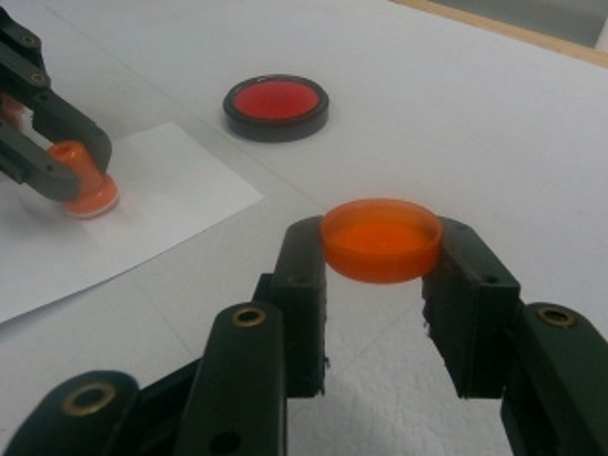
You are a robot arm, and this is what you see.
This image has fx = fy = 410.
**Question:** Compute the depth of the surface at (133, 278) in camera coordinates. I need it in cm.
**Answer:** approx. 18.5 centimetres

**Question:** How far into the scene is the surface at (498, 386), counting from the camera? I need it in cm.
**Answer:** approx. 7.3 centimetres

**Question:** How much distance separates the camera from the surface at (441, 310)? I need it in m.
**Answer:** approx. 0.086 metres

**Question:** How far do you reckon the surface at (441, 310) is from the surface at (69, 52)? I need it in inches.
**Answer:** approx. 15.5 inches

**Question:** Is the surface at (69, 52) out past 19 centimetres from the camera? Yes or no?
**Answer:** yes

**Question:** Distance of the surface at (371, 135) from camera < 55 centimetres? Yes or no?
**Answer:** yes

